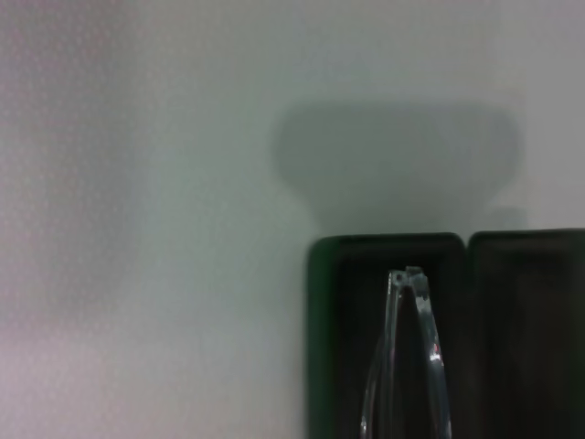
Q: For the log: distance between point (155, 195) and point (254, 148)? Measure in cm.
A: About 4.0 cm apart.
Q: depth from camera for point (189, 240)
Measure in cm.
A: I'd say 19.8 cm.
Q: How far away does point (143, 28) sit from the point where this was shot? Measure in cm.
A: It's about 19.8 cm away.
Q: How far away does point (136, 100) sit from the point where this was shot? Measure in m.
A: Approximately 0.195 m.
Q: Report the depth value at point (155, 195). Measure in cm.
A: Looks like 19.5 cm.
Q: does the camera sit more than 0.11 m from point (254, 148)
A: yes
